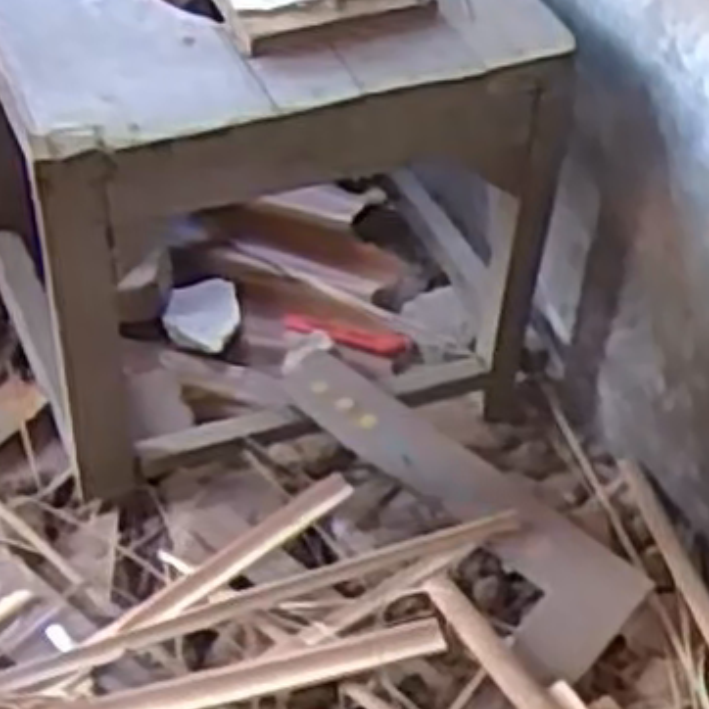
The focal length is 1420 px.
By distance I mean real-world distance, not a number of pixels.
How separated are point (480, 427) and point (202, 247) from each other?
37.1 cm

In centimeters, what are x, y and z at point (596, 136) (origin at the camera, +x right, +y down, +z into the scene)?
(20.7, -18.7, 120.7)

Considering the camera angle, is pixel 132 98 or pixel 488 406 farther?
pixel 488 406

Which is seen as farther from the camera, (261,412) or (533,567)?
(261,412)

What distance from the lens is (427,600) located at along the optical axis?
1.166 meters

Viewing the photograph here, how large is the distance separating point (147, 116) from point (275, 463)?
1.384 feet

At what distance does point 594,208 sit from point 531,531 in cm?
28.9

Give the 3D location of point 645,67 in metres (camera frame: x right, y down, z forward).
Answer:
(0.228, -0.225, 1.106)

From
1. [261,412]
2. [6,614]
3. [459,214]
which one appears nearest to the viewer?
[6,614]

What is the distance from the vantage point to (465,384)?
135.9 centimetres

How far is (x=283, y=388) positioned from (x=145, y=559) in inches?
7.87

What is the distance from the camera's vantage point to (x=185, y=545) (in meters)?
1.244

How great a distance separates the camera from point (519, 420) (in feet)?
4.669

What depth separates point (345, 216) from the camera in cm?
150.7

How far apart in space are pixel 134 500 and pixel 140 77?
1.381 feet

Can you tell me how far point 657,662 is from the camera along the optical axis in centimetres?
117.3

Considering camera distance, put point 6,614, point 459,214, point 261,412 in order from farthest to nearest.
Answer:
point 459,214 > point 261,412 > point 6,614

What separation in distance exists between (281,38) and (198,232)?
0.478m

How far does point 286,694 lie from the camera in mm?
1128

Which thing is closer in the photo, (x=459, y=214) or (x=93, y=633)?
(x=93, y=633)

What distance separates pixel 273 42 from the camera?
3.551 ft

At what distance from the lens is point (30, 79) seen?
107.3 centimetres

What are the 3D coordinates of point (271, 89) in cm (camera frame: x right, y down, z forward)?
(-6.2, -19.6, 104.6)
